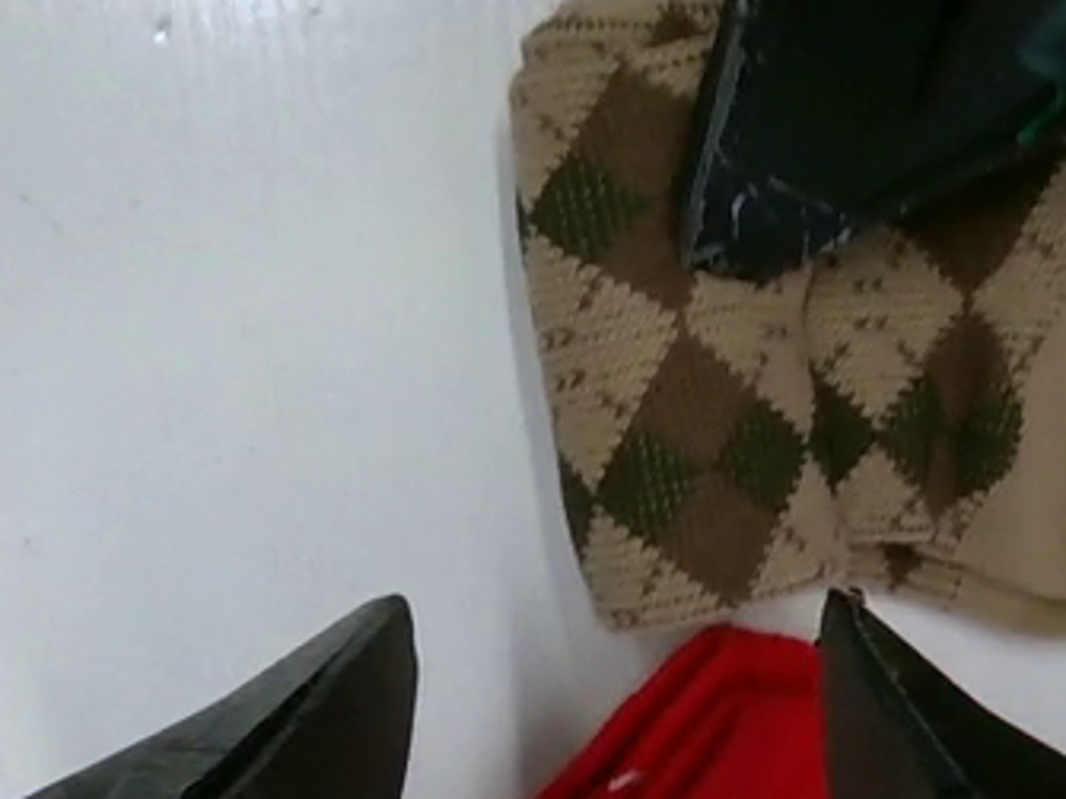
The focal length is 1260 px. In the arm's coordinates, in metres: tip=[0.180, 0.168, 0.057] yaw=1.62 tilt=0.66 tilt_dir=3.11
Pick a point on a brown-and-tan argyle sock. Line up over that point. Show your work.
Brown-and-tan argyle sock: pixel (1035, 409)
Spot straight below the gripper: (607, 565)
Error right in the picture: about 0.064 m
Error up in the picture: about 0.019 m
Picture right, in the arm's axes = (cos(yaw), sin(yaw)) = (cos(1.62), sin(1.62)) = (-0.049, 0.999)
Picture up, in the arm's axes = (-sin(yaw), cos(yaw)) = (-0.999, -0.049)
Move = error right * picture right + error up * picture up = 0.064 * (-0.049, 0.999) + 0.019 * (-0.999, -0.049) = (-0.022, 0.063) m
Target = tip + move = (0.180, 0.168) + (-0.022, 0.063) = (0.158, 0.231) m
Distance to move = sqrt((-0.022)^2 + 0.063^2) = 0.067 m
Lined up before the move (within 0.02 m)? 0.067 >= 0.02, so no
